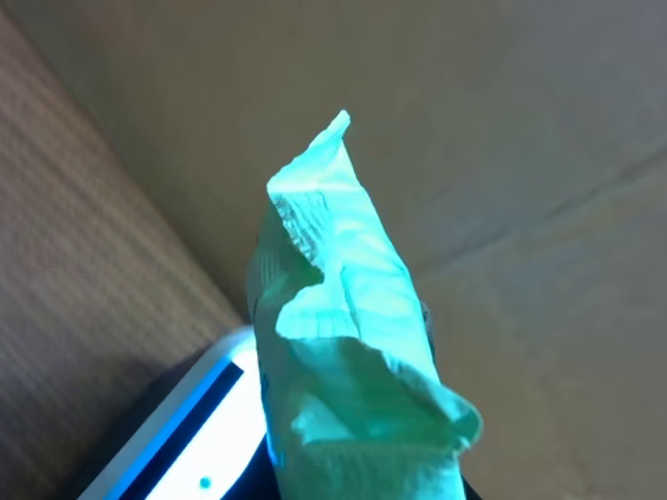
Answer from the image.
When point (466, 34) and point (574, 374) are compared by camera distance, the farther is point (574, 374).
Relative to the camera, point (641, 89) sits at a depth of 5.7 inches.
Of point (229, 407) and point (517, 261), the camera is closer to point (229, 407).
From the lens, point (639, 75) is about 5.7 inches away.
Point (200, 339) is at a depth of 9.6 inches.
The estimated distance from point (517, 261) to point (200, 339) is 6.4 inches.
